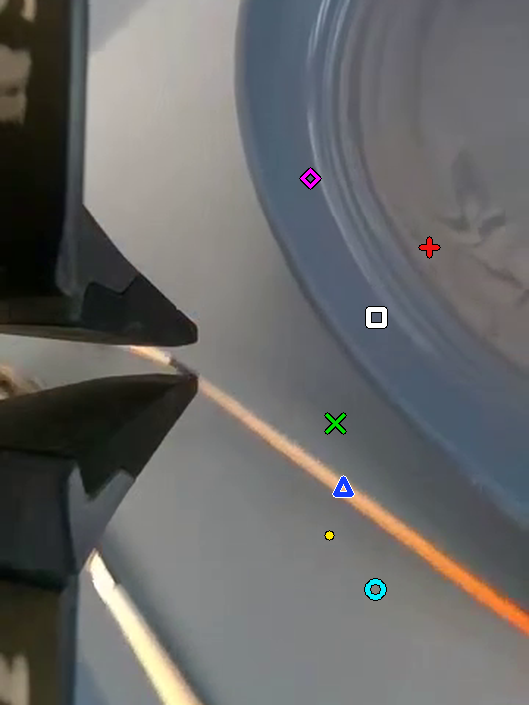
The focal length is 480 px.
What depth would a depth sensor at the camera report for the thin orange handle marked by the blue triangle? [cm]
10.6 cm.
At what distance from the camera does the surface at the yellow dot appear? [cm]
10.5 cm.
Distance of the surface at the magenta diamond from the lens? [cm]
11.8 cm.
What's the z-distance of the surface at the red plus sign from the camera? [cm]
11.0 cm.
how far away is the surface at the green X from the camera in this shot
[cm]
10.9 cm.
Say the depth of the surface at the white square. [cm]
10.9 cm.
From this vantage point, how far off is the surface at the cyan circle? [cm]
10.1 cm.
